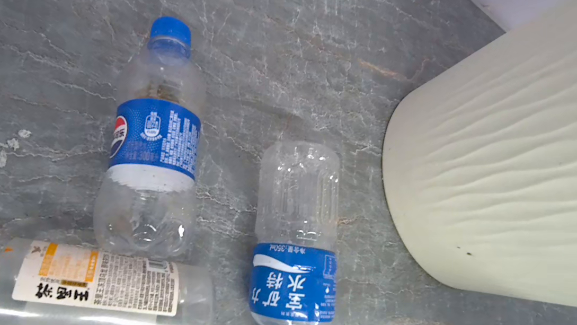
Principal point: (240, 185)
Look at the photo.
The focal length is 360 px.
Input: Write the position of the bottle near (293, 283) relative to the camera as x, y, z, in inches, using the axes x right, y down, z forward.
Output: (1.2, 2.4, 9.5)
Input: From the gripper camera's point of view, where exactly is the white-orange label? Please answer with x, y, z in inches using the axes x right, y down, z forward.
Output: (-3.8, 1.8, 7.6)
